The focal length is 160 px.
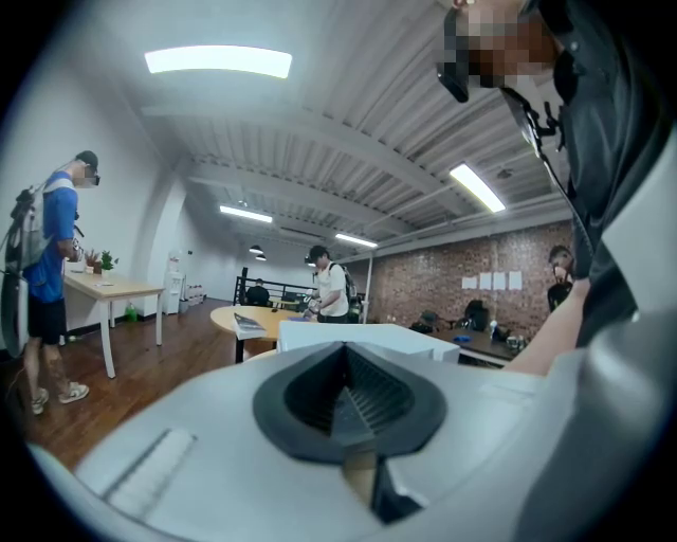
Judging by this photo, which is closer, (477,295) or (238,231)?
(477,295)

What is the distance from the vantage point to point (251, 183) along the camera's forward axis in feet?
7.745

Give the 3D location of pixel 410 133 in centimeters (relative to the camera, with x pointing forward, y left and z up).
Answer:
(139.4, -81.1, 145.9)

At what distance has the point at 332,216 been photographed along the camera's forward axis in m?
3.900

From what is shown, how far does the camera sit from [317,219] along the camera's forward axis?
422.0cm

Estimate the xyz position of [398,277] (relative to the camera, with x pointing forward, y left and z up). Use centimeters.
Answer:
(410.9, -160.5, -36.8)

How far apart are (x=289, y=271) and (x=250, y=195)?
8.363ft

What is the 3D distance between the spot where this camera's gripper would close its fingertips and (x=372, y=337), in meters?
0.329

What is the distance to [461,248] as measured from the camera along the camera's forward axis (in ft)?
8.657

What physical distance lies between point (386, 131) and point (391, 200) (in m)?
1.516

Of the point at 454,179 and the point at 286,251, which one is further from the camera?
the point at 286,251

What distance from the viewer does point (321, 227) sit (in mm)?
4564

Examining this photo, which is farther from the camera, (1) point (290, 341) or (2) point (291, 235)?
(2) point (291, 235)

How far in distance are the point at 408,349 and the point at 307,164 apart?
8.507ft

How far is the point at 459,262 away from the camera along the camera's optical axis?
2645 millimetres

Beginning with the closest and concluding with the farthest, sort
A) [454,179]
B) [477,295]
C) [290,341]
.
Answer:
[290,341], [454,179], [477,295]

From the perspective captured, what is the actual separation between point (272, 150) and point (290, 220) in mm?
2463

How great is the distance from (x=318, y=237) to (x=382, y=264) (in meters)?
2.129

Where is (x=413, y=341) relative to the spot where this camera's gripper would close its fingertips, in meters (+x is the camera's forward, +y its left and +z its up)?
(0.266, -0.190, -0.152)

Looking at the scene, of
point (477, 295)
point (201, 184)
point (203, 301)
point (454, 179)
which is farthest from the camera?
point (203, 301)

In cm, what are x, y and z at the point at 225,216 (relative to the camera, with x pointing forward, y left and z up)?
(400.6, 330.2, 140.1)

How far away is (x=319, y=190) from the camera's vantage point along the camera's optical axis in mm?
2814

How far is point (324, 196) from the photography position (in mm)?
2847

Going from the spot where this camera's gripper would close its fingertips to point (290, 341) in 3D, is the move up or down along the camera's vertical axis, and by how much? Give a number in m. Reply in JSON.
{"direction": "down", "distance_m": 0.106}

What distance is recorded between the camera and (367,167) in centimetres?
209.9

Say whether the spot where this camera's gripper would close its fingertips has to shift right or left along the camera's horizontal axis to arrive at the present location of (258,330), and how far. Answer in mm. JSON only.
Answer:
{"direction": "left", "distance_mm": 521}

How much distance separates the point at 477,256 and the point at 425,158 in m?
1.950
